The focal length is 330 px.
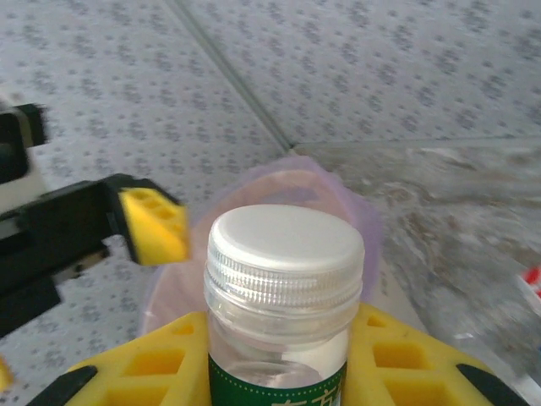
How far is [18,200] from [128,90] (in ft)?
2.145

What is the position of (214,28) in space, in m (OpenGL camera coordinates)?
(-0.143, 0.438, -0.820)

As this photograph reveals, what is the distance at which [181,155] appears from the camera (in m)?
0.872

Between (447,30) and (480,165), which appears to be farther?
(480,165)

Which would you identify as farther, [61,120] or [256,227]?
[61,120]

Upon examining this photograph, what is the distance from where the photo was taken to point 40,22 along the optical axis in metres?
0.659

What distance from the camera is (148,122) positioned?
810 mm

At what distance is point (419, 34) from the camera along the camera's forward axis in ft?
1.793

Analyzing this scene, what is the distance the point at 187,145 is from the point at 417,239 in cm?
60.9

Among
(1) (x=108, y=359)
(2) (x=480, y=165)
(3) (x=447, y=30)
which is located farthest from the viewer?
(2) (x=480, y=165)

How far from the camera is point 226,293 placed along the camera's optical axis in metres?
0.071

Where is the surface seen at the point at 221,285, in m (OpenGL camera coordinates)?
(-0.011, -0.018, -0.072)

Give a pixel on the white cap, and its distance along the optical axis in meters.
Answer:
(284, 244), 0.074 meters

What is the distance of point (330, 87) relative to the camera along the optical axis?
76.7 cm

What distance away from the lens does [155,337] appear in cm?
7.5

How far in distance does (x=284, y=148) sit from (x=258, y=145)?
0.095 meters

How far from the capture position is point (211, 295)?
2.98 inches

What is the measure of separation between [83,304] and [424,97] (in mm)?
871
